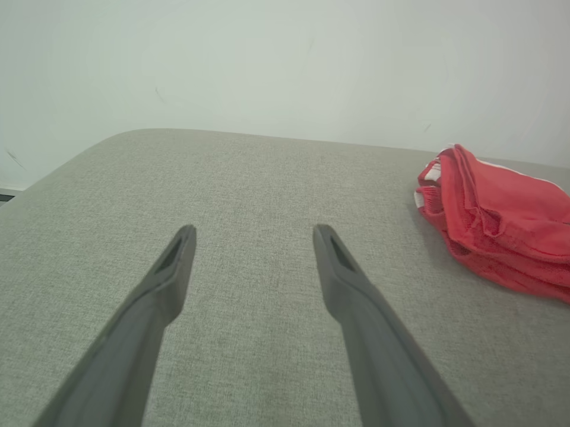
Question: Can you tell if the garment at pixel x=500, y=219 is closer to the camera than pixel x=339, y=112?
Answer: yes

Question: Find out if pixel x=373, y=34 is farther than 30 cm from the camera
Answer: yes

